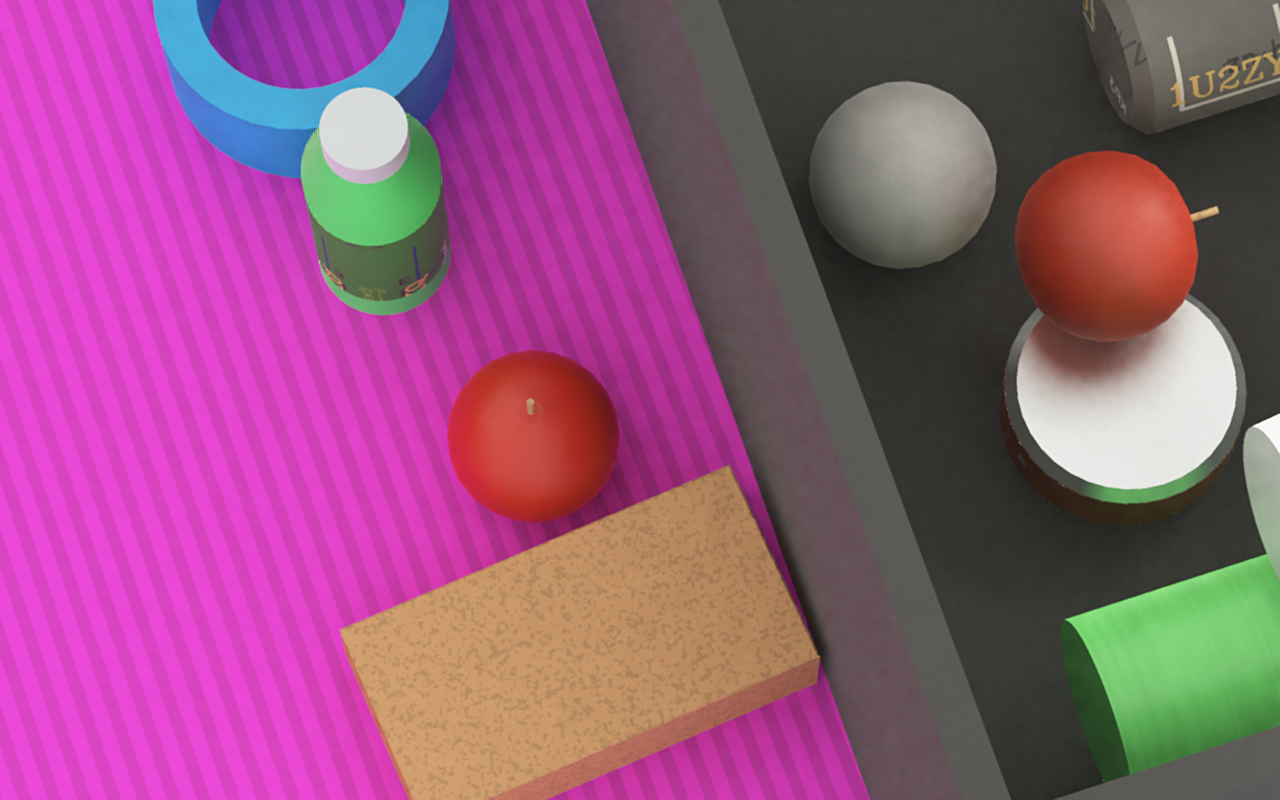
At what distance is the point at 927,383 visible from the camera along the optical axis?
5.268ft

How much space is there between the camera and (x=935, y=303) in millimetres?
1616

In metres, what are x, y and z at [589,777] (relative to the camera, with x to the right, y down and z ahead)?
(-0.018, 0.132, 1.558)

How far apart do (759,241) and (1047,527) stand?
0.24 metres

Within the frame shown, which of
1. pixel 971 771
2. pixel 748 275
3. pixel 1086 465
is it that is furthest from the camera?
pixel 1086 465

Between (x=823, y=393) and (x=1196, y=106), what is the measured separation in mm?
283

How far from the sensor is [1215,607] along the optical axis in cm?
147.4

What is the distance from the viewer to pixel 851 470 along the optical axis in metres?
1.37

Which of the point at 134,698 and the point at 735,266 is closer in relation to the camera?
the point at 735,266

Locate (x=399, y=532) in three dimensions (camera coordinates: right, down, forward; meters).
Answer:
(-0.086, 0.047, 1.592)

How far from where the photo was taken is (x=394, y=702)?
5.034ft

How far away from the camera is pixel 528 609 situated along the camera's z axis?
5.068ft

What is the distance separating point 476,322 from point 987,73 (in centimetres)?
21.0

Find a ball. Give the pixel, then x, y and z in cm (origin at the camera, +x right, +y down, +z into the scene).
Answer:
[902,175], at (9.2, -7.9, 156.3)

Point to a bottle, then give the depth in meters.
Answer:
[376,203], 1.530 meters

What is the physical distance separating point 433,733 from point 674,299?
0.19m

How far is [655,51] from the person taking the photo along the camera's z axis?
1.50 m

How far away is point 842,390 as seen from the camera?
1.38 meters
